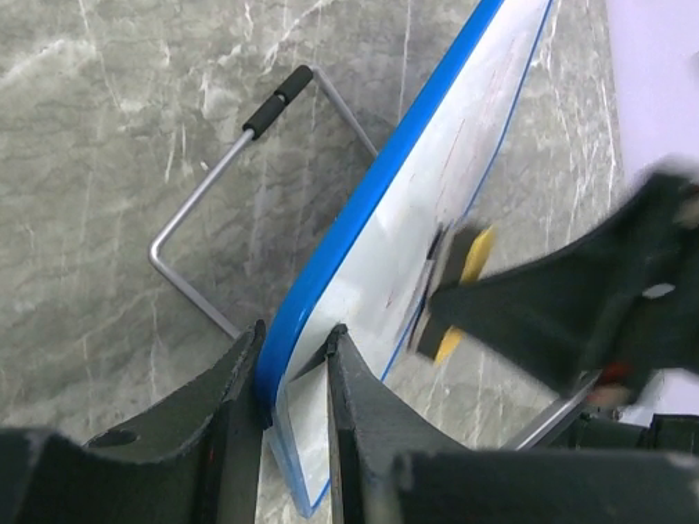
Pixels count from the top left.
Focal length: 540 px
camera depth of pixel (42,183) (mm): 211
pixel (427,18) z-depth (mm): 403
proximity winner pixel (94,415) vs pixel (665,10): pixel (94,415)
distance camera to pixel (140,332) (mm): 238
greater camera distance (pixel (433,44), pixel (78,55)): pixel (433,44)
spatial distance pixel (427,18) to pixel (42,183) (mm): 301
